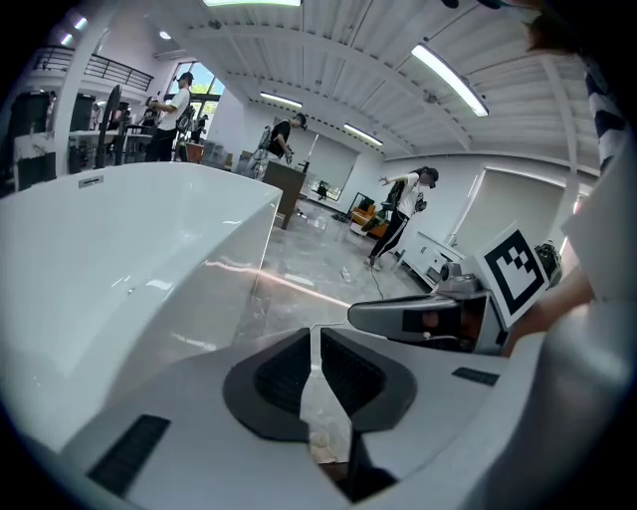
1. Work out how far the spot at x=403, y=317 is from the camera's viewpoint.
10.9 cm, roughly.
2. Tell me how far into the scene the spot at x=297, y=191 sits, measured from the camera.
Its depth is about 164.4 cm.
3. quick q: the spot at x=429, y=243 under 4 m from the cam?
Yep
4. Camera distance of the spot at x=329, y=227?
292.1 cm, roughly.
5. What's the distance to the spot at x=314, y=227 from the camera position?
Estimated at 243.9 cm.
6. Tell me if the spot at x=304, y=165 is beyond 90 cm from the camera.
Yep
